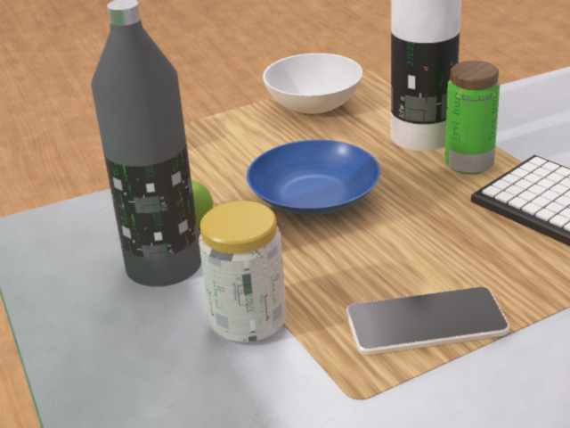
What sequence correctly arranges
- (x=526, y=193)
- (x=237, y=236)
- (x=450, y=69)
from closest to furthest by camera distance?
(x=237, y=236), (x=526, y=193), (x=450, y=69)

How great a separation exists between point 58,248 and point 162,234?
7.04 inches

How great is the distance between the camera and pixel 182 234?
1014 millimetres

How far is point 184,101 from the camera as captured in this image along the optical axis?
2.81 meters

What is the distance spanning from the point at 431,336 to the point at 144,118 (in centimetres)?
35.8

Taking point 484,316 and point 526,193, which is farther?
point 526,193

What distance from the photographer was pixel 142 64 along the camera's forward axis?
91.1cm

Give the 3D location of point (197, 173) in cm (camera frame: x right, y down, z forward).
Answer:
(-11.7, -5.4, 123.8)

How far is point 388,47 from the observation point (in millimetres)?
3055

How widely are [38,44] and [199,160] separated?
7.171ft

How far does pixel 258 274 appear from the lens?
0.90 metres

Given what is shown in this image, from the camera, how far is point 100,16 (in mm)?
3445

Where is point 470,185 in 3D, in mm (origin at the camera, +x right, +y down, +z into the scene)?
(234, -36, 1175)

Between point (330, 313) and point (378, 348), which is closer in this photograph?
point (378, 348)

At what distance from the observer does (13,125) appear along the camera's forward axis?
2.74 meters

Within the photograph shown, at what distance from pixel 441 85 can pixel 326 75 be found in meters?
0.26

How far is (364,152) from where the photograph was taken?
1190 millimetres

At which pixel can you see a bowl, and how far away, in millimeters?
(313, 81), 1424 millimeters
